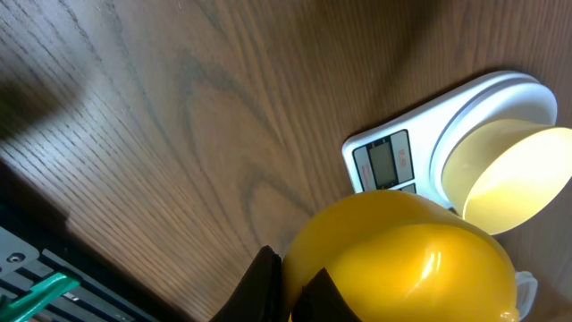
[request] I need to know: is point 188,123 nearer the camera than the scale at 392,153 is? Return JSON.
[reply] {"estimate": true}
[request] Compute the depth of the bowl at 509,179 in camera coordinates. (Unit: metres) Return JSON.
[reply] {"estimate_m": 0.301}
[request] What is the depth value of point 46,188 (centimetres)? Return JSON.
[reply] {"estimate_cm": 22.4}
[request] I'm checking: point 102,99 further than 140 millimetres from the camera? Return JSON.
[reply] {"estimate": true}
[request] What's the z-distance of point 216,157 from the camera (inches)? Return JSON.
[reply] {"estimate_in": 9.9}
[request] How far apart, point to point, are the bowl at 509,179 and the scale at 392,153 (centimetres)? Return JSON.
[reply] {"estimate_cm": 13.5}
